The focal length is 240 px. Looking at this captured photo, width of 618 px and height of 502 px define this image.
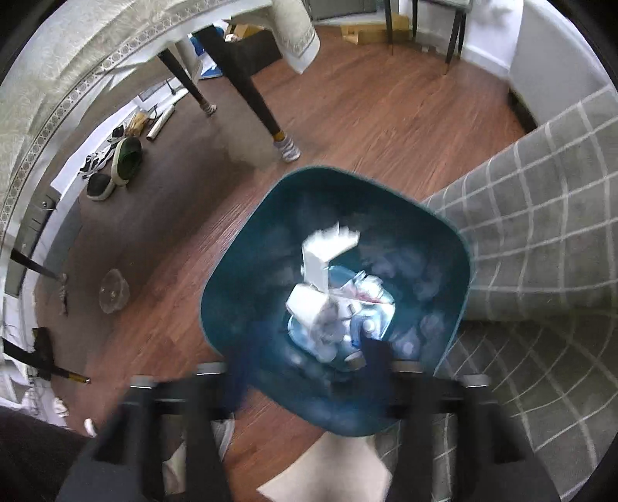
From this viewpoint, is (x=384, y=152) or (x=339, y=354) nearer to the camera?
(x=339, y=354)

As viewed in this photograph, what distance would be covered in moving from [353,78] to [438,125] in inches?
16.61

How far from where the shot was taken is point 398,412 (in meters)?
0.064

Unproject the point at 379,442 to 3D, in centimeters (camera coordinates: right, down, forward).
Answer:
(8.5, 21.8, 21.3)

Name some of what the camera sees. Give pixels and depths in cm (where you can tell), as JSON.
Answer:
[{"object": "dark teal trash bin", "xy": [247, 263], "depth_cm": 27.0}, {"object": "white card package", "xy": [325, 251]}]

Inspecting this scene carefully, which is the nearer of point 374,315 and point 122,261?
point 374,315

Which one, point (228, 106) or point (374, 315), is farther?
point (228, 106)

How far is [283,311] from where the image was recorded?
452 millimetres

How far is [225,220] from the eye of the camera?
59.0cm

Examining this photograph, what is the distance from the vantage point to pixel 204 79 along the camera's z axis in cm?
100.7

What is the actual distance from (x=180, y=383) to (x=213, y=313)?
0.549 ft

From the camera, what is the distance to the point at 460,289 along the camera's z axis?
0.190 metres

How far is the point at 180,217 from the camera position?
62.5cm

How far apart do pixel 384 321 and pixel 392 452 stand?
0.931 feet

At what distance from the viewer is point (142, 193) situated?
2.332 feet

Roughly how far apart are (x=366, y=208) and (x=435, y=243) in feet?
0.298

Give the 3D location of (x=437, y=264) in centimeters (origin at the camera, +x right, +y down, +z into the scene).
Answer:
(15.0, 0.5, 24.8)

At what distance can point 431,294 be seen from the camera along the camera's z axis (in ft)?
0.914
